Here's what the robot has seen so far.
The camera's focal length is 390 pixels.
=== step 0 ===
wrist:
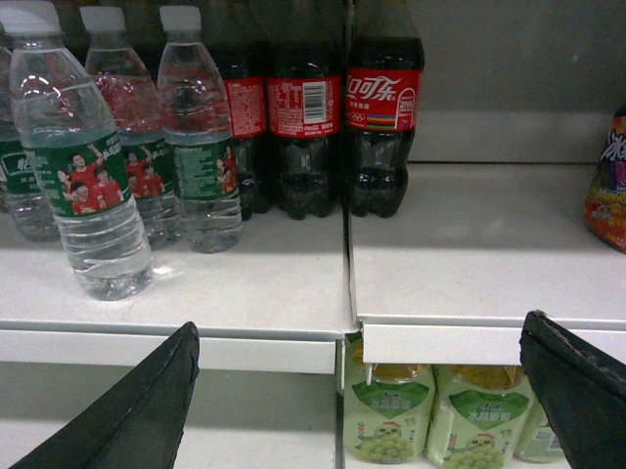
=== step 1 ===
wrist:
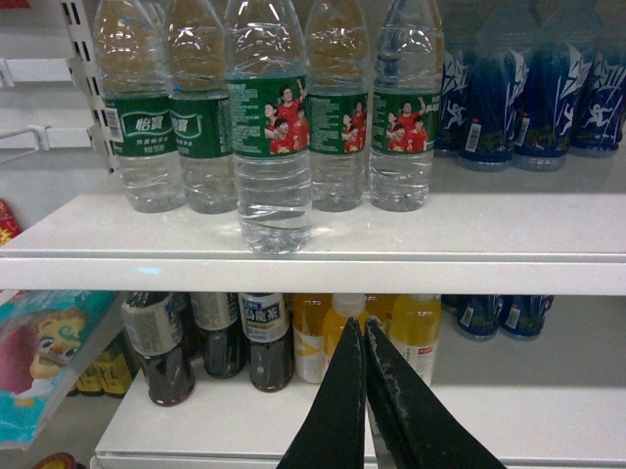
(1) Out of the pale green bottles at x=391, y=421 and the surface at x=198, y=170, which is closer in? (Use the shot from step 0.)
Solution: The surface at x=198, y=170.
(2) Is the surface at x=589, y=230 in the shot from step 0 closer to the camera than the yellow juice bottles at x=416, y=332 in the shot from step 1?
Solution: Yes.
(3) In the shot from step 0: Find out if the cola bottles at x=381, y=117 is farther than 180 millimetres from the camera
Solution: Yes.
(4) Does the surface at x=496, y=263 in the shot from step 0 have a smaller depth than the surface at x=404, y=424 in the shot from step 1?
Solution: No.
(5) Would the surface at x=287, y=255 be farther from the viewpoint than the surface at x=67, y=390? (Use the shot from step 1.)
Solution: No.
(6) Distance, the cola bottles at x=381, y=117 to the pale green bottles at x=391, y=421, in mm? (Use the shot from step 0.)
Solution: 324 millimetres.
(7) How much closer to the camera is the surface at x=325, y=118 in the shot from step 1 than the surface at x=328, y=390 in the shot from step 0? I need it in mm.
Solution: 203 millimetres.
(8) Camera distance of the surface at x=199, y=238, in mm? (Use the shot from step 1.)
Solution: 360 millimetres.
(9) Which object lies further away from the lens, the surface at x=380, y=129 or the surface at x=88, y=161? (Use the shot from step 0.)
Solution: The surface at x=380, y=129.
